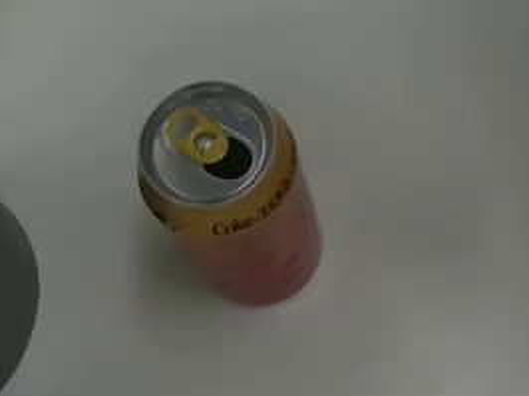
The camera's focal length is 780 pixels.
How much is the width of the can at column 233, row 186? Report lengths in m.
About 0.060 metres.
